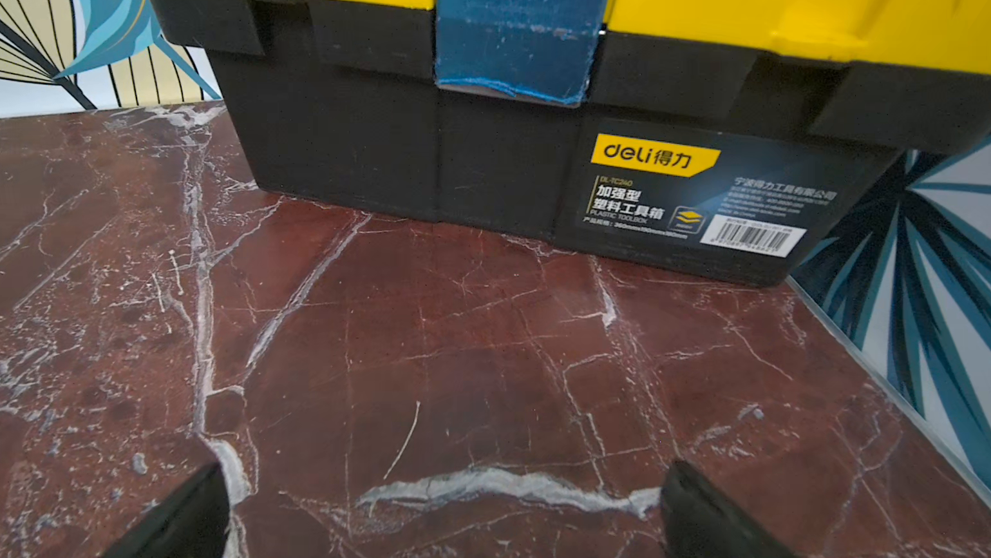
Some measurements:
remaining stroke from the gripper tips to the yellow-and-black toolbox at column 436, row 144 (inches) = 7
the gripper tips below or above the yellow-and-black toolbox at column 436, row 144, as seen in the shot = below
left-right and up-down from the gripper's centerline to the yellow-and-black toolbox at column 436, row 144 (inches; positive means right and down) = (0, -1)
